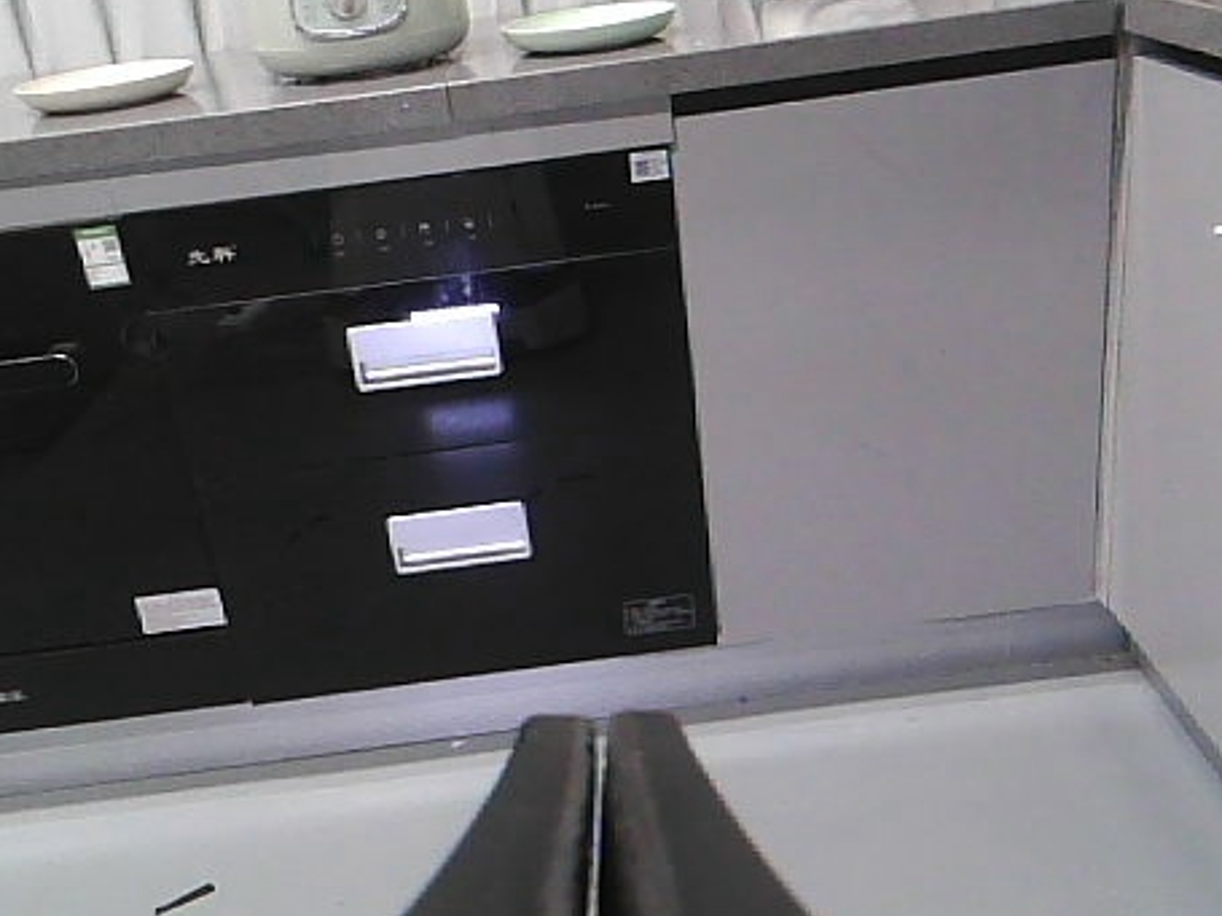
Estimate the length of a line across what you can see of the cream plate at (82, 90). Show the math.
Physical span ~ 17.8 cm
Opposite edges: (21, 99), (188, 75)
Span in the image = sqrt((188 - 21)**2 + (99 - 75)**2) = 169 px
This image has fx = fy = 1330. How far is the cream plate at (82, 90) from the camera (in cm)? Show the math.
Distance from the camera = focal length * physical span / span in the image = 1330 * 17.8 / 169 = 140.1 cm
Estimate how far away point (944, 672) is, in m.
1.698
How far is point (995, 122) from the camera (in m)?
1.392
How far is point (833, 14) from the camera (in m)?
1.459
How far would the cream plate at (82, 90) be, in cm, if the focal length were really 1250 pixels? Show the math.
Distance from the camera = focal length * physical span / span in the image = 1250 * 17.8 / 169 = 131.7 cm
